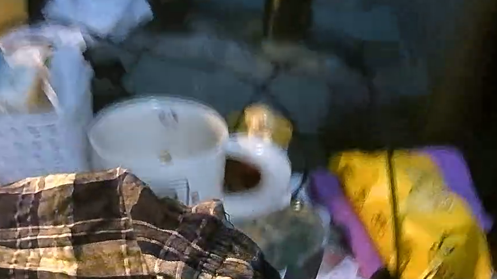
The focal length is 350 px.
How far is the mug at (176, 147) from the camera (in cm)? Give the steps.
Physical span ≈ 14.7 cm
Edges: (94, 119), (289, 187)
Span in the image = √((289 − 94)² + (187 − 119)²) = 207 px
Depth = focal length × physical span / span in the image = 350 × 14.7 / 207 = 24.9 cm
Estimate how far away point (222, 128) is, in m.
0.241
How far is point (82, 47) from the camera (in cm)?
22.5
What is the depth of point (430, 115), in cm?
37.1
